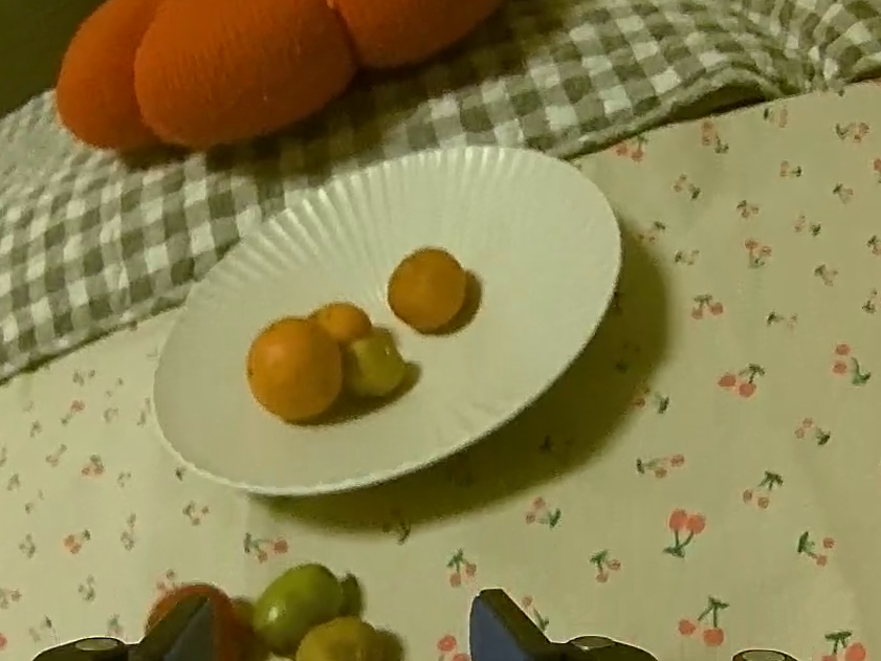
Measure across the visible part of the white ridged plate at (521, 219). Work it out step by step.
True size ≈ 20.6 cm
Opposite edges: (161, 433), (611, 208)
Size in pixels = √((611 − 161)² + (433 − 208)²) = 503 px
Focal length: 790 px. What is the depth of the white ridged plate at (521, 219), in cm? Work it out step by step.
Depth = focal length × true size / size in pixels = 790 × 20.6 / 503 = 32.4 cm
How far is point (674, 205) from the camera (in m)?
0.338
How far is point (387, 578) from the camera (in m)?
0.272
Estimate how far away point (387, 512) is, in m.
0.291
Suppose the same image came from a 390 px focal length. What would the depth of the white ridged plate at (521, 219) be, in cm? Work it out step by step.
Depth = focal length × true size / size in pixels = 390 × 20.6 / 503 = 16.0 cm
